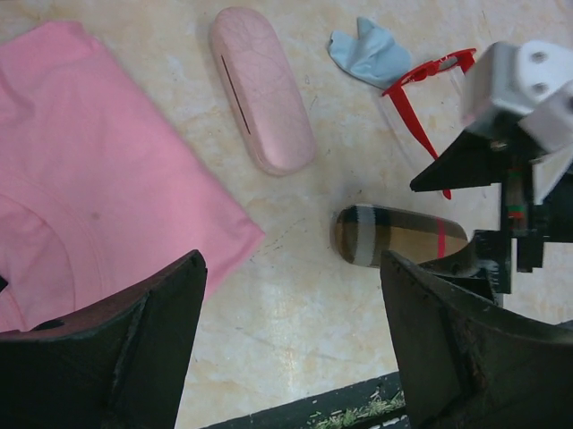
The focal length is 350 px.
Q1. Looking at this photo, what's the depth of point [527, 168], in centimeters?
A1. 20.3 cm.

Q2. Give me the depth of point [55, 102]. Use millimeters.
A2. Its depth is about 243 mm.

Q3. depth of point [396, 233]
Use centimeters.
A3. 33.4 cm, roughly.

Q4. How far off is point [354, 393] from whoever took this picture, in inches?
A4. Somewhere near 13.4 in.

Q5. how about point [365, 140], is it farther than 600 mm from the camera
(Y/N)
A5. N

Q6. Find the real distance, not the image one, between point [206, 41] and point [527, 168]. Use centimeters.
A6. Approximately 28.9 cm.

